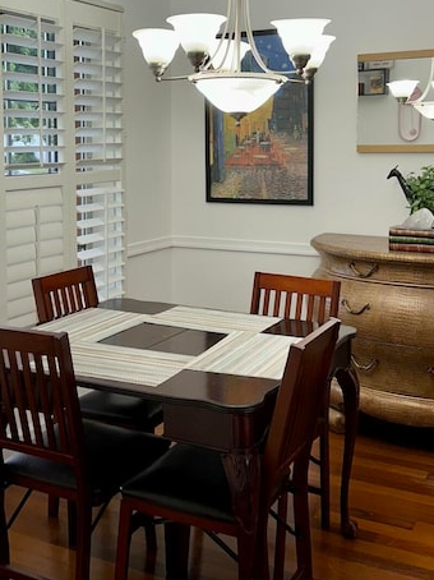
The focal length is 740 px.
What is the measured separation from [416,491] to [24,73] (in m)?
2.60

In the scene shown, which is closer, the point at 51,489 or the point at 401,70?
the point at 51,489

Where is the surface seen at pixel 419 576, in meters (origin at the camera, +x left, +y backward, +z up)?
(-0.71, -2.80, -1.00)

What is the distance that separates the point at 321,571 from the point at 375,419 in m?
1.47

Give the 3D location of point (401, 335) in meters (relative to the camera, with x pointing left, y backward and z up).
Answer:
(-0.88, -3.65, -0.21)

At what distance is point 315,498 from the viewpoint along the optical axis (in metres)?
3.41

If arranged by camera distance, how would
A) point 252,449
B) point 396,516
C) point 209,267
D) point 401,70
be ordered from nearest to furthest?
point 252,449 < point 396,516 < point 401,70 < point 209,267

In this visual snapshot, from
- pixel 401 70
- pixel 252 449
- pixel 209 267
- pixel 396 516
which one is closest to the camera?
pixel 252 449

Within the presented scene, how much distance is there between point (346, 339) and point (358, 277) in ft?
3.47

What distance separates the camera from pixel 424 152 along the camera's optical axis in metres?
4.01

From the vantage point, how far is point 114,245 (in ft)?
13.9

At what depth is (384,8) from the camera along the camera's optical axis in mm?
3989

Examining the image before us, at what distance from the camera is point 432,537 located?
3.05m

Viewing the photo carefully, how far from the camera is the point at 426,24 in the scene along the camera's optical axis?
12.8ft

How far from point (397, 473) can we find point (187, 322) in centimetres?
132

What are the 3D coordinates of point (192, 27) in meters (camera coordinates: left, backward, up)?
(0.08, -2.26, 0.82)

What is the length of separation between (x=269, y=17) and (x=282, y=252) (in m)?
1.41

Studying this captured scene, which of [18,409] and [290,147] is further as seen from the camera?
[290,147]

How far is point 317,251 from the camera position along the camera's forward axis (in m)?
4.10

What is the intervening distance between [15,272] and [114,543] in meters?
1.29

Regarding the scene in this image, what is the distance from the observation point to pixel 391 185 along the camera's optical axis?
4150 millimetres

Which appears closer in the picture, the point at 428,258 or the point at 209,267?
the point at 428,258

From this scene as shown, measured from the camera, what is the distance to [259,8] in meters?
4.31
